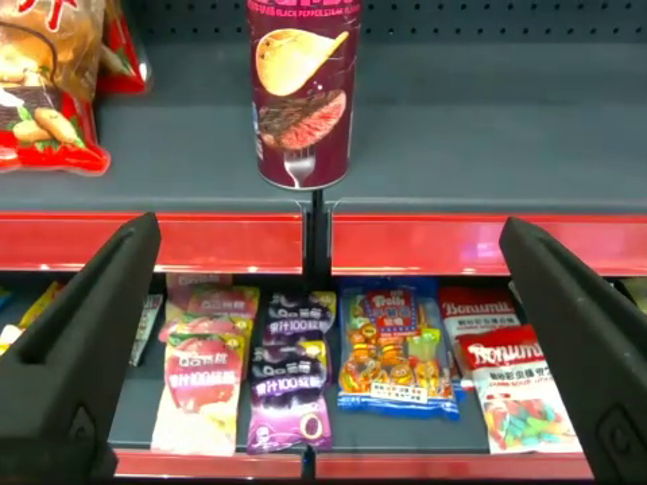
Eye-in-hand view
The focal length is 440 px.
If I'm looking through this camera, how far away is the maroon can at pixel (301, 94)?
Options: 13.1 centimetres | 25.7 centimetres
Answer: 25.7 centimetres
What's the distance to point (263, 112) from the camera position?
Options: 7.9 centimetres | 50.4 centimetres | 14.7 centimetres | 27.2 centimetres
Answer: 27.2 centimetres
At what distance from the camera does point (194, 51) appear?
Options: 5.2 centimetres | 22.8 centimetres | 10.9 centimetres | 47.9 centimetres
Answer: 47.9 centimetres
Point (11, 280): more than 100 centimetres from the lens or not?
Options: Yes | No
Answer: No
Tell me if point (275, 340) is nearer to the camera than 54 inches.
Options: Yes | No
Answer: Yes
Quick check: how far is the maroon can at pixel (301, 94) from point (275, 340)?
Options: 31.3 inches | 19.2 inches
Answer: 19.2 inches
